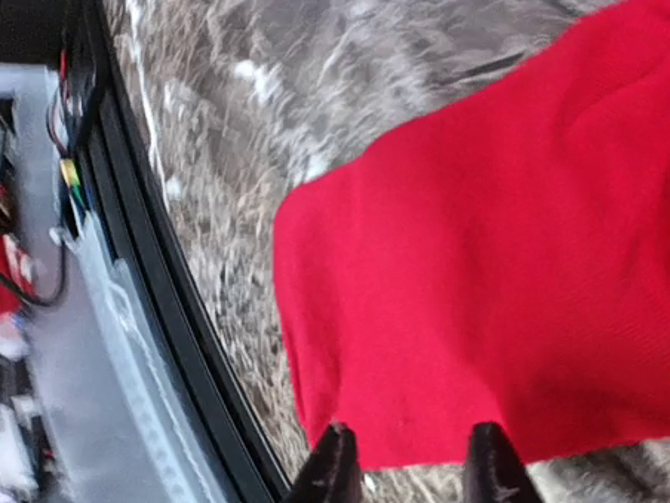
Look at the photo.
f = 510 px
the red cloth at 633,244 horizontal side vs hand - Right.
